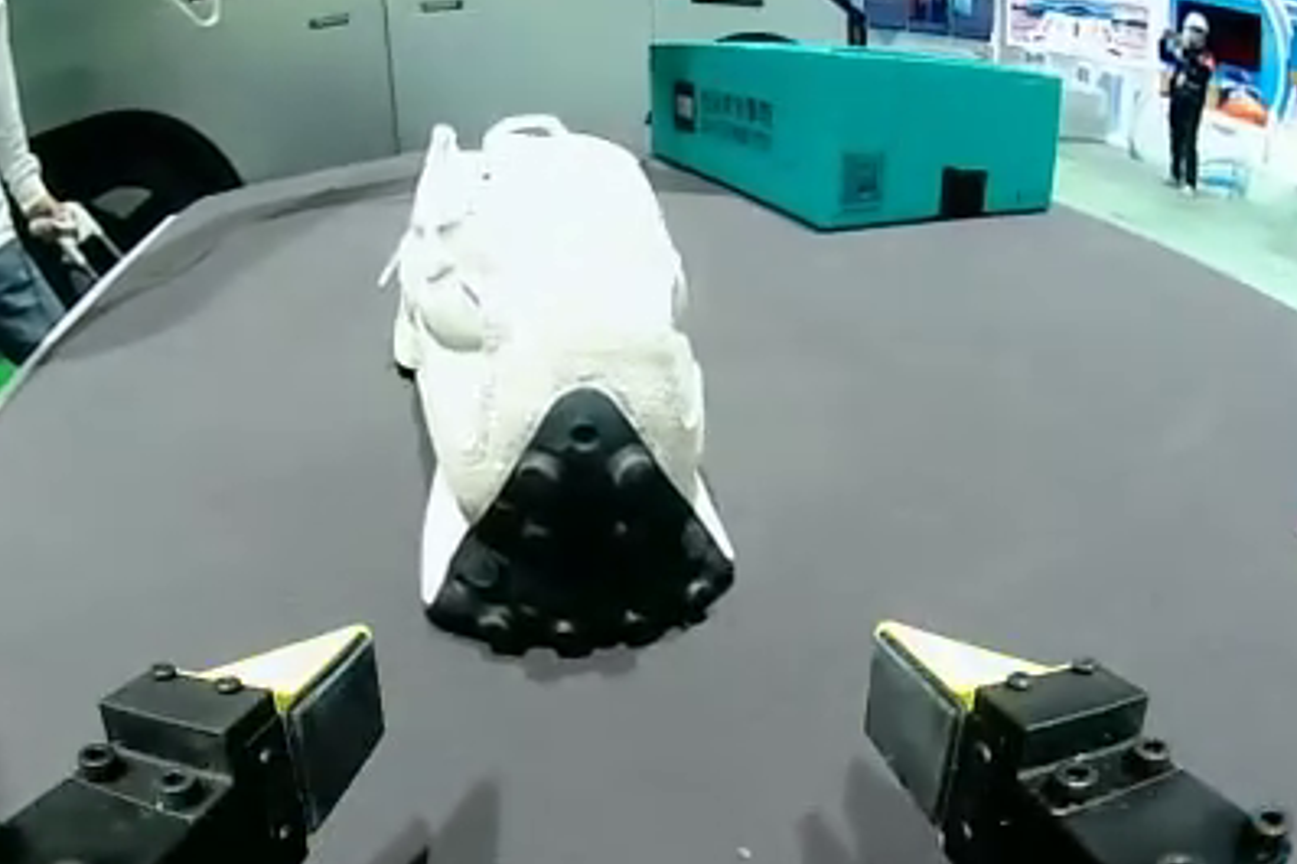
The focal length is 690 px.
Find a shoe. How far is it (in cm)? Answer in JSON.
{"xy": [578, 539], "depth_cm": 15.9}
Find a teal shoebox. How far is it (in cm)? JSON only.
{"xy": [845, 138], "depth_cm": 47.7}
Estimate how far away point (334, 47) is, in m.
2.147
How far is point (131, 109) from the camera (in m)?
1.941
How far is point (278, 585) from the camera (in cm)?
20.3
